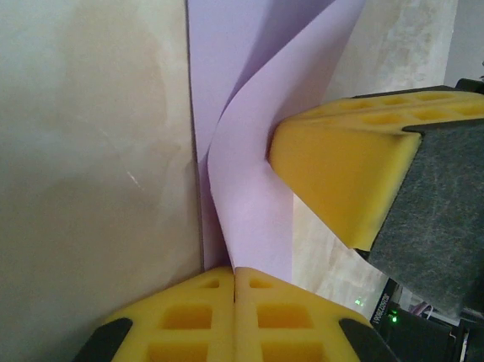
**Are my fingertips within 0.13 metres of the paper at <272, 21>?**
Yes.

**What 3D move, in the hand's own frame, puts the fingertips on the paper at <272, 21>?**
0.010 metres right; 0.067 metres up; 0.031 metres forward.

